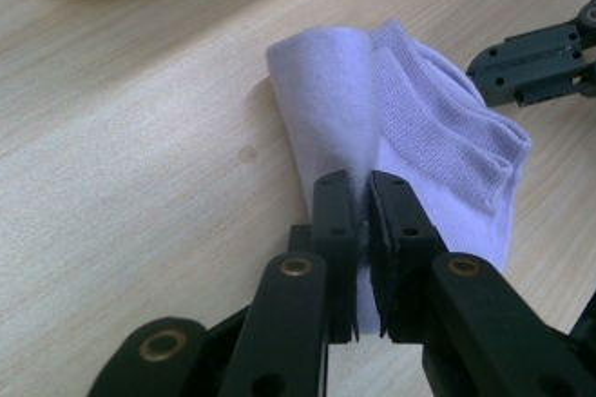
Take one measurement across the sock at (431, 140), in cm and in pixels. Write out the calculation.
Real span ≈ 8.0 cm
Edges: (276, 93), (522, 169)
Span in pixels = √((522 - 276)² + (169 - 93)²) = 257 px
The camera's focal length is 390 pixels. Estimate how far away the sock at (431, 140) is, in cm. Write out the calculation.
Distance from the camera = focal length · real span / span in pixels = 390 · 8.0 / 257 = 12.1 cm
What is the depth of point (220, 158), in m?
0.133
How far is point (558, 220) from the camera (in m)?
0.191
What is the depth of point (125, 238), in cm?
11.9
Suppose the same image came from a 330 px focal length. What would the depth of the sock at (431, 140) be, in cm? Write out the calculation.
Distance from the camera = focal length · real span / span in pixels = 330 · 8.0 / 257 = 10.3 cm
